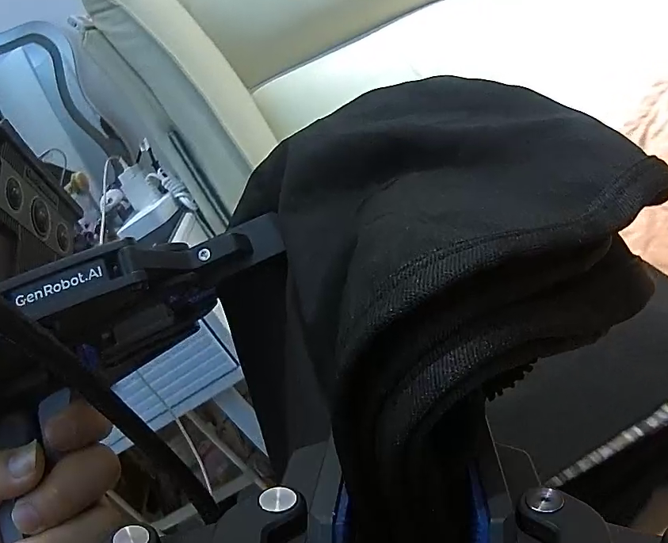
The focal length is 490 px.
**Now determine: the surface at (544, 535) or the surface at (453, 539), which is farther from the camera?**
The surface at (453, 539) lies farther out.

**how far away is the surface at (634, 30) from the surface at (471, 340)
Give it in metres. Round it.**
Roughly 1.01 meters in a straight line.

**Distance from camera to the surface at (258, 78) minus distance to the surface at (471, 340): what is it? Give it in metres. Round it.**
My estimate is 0.70 meters.

**Camera distance of the surface at (634, 30)? Give it in metres. Round it.**
Approximately 0.77 meters.

**Estimate, in the real 3D scene, the distance from the surface at (544, 535) to the surface at (199, 62). Give it in metres. Round it.**
My estimate is 0.74 meters.

**Is the gap between the camera and the surface at (199, 62) smaller than 0.9 meters? (Y/N)**
Y.

**Guess how far the surface at (654, 518) is from the lens. Give it in metres. Round it.**
Close to 0.32 meters.

